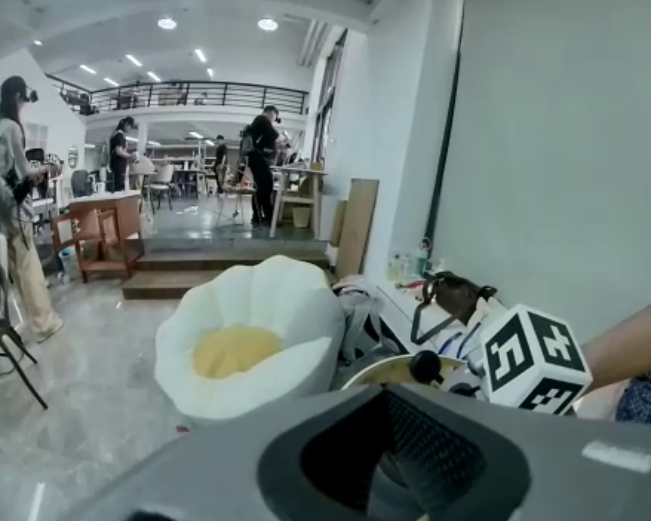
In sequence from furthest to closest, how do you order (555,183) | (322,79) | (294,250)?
(322,79) → (294,250) → (555,183)

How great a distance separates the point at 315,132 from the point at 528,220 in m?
6.316

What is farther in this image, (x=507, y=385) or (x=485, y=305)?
(x=485, y=305)

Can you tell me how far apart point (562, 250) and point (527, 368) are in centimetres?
83.4

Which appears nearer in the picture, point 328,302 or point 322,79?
point 328,302

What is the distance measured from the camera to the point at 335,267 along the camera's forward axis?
90.66 inches

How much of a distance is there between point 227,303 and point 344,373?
70.6 centimetres

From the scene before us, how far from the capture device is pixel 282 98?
546.6 centimetres

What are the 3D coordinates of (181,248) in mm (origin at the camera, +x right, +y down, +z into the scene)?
(-1451, -131, 2166)

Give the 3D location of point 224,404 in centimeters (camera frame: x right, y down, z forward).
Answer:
(-35.1, 46.0, 65.1)

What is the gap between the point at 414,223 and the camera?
133.0 cm

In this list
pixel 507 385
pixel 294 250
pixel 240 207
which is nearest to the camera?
pixel 507 385

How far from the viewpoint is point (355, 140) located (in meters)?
2.074

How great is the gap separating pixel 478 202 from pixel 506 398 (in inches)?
44.55

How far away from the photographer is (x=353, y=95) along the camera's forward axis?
218.2cm

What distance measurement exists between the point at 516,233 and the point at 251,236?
7.656 feet

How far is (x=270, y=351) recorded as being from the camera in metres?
0.917

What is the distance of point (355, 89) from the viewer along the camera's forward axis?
83.94 inches

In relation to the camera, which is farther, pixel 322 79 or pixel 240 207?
pixel 322 79

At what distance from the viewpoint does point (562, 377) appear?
8.5 cm

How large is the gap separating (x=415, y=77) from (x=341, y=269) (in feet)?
5.360

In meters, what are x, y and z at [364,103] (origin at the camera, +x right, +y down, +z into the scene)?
(0.300, -1.494, 1.877)

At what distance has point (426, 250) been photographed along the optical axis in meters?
1.281
